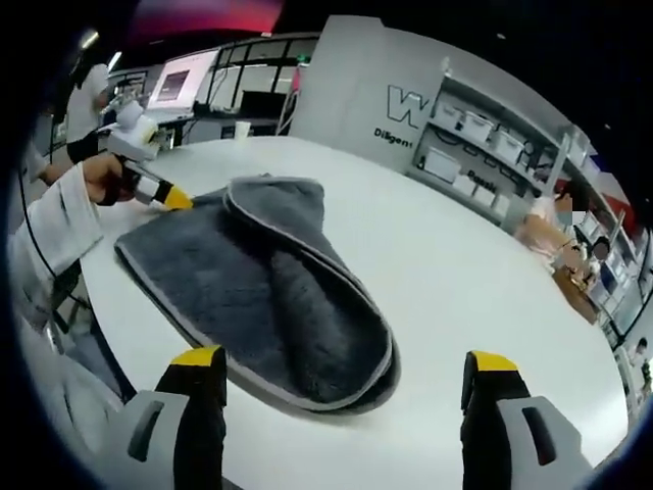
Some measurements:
Guess how far the towel @ (260, 291) is from the lens.
Answer: The camera is 0.20m from the towel @ (260, 291).
Say the depth of the surface at (206, 99).
Answer: Around 3.30m.
Can you estimate how far the towel @ (260, 291) is from the surface at (520, 195)?
Answer: approx 3.20m
What's the distance from my viewpoint to the surface at (520, 195)?
Answer: 2.04m or so.
